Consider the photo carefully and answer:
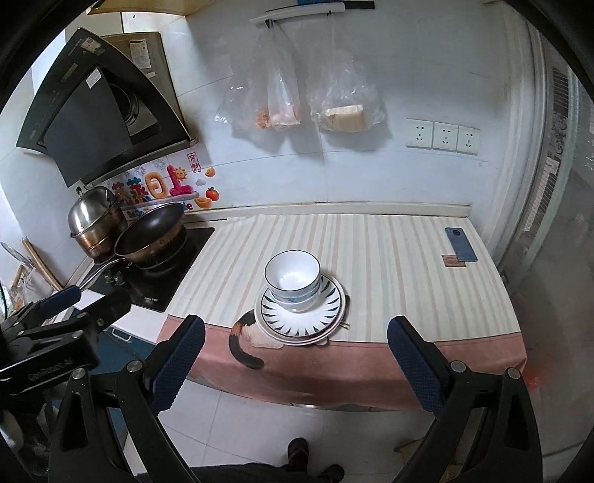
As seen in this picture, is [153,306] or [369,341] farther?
[153,306]

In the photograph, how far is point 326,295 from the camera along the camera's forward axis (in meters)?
0.528

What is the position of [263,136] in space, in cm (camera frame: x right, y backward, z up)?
(-10.8, -66.0, 36.5)

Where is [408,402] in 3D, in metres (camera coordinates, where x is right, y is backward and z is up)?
(0.274, -0.429, -0.368)

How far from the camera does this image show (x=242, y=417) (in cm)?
96.1

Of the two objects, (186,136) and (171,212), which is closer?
(186,136)

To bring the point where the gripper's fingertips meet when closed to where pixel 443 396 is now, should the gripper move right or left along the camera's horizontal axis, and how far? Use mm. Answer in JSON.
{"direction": "right", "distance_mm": 52}

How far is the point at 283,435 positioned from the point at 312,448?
162mm

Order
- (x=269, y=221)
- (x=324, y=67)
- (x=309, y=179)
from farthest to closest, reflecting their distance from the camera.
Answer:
(x=269, y=221)
(x=309, y=179)
(x=324, y=67)

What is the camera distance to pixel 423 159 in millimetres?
611

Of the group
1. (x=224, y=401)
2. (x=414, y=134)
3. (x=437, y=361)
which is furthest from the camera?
(x=224, y=401)

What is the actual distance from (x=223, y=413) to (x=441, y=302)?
1173 mm

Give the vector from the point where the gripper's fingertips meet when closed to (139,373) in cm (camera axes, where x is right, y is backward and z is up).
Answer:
(-6.2, 6.5, -1.0)

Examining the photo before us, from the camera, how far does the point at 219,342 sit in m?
0.498

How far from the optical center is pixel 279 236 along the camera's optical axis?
765 millimetres

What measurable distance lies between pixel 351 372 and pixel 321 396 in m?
0.134

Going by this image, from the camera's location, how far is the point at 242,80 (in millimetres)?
466

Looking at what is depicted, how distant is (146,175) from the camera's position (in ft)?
2.679

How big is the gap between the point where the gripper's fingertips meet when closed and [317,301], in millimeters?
404

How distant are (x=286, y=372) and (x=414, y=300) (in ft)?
1.116

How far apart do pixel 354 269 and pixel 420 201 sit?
0.375 metres

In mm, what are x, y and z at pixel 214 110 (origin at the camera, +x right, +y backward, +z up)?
(-265, -605, 454)

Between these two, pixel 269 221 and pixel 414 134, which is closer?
pixel 414 134

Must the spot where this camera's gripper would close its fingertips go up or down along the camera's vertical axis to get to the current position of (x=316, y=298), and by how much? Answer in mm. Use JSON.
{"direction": "down", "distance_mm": 61}

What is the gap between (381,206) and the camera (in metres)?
0.752

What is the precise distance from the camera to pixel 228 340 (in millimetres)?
499

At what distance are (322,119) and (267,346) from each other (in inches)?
22.61
